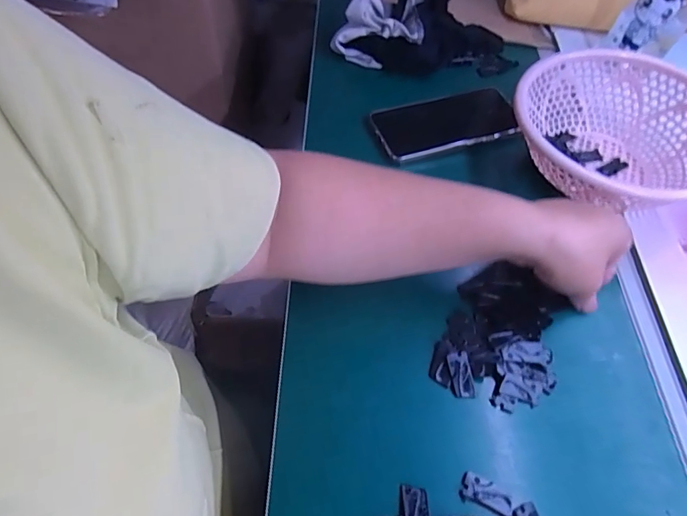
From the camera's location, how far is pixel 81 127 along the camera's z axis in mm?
167

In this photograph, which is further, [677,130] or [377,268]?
[677,130]

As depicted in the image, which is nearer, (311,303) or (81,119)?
(81,119)

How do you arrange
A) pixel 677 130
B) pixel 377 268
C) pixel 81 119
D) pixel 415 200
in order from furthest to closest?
pixel 677 130 → pixel 377 268 → pixel 415 200 → pixel 81 119

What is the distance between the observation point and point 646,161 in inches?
19.43

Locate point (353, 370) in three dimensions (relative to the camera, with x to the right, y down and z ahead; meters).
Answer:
(0.008, 0.086, 0.356)

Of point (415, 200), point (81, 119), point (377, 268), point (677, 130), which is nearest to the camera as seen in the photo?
point (81, 119)

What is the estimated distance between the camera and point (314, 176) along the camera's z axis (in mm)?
319

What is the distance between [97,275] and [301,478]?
20.6cm

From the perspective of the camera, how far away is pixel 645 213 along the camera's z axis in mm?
452

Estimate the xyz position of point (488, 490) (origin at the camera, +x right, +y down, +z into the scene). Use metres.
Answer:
(0.098, 0.159, 0.318)

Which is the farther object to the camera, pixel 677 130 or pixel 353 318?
pixel 677 130

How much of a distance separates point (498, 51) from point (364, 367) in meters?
0.46

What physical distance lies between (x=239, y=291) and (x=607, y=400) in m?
0.53

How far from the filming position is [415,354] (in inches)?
14.47

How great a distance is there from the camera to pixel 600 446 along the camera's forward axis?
34.5cm

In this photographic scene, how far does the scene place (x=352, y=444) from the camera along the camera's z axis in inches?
13.12

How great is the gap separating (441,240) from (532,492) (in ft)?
0.61

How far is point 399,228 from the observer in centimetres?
33.0

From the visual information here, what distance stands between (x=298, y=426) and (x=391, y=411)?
0.07m

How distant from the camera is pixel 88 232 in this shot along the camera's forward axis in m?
0.17

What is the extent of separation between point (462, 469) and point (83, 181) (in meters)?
0.30

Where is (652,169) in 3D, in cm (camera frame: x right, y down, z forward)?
(32.3, -9.3, 48.8)
